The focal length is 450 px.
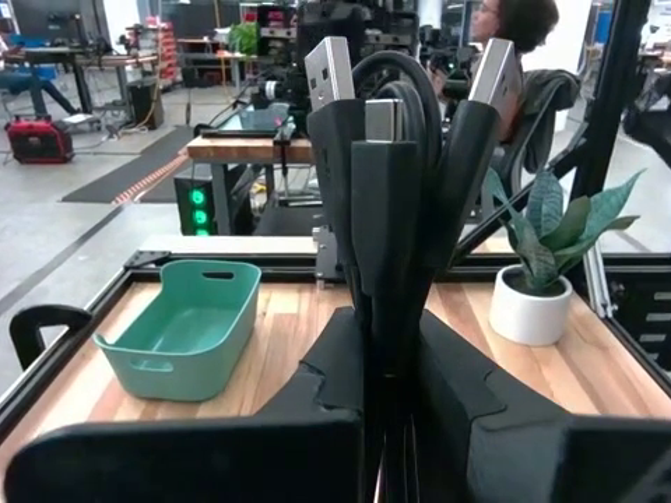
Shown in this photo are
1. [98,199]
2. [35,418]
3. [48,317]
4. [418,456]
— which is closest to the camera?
[418,456]

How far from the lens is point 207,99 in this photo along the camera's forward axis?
5.361 metres

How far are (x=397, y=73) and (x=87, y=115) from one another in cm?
572.3

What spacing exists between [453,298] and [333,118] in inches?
25.15

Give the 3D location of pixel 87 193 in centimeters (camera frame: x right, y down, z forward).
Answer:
(-191.5, -44.9, 357.4)

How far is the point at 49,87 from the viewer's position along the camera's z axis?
4.790 m

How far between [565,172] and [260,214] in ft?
6.373

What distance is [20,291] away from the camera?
2317mm

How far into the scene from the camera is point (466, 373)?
0.072 metres

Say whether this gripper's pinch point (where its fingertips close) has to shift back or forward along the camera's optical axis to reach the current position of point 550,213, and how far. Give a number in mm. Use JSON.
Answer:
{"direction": "forward", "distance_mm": 452}

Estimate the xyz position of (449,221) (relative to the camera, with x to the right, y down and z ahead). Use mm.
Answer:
(23, -6, 91)

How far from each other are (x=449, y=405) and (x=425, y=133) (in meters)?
0.053

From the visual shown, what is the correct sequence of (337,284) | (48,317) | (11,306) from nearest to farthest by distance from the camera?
(48,317), (337,284), (11,306)

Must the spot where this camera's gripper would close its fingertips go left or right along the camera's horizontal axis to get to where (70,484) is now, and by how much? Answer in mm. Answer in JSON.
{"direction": "left", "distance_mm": 36}

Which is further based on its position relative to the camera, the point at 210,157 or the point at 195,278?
the point at 210,157

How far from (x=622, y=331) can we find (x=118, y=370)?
64.0 centimetres

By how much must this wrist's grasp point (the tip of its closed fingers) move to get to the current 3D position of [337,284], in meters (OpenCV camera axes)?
(-0.010, 0.033, 0.628)

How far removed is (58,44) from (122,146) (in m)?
1.195

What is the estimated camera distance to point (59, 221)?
10.121 feet

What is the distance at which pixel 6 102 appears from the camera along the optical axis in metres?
5.075

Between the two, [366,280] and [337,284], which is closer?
[366,280]

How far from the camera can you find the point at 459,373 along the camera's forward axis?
0.072m

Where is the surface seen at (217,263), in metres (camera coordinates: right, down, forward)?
(-0.165, 0.017, 0.644)

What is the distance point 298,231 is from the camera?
2251 millimetres

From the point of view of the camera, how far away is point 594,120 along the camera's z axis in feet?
2.034

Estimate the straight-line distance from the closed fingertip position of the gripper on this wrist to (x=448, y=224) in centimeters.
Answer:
3.2

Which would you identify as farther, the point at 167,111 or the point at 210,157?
the point at 167,111
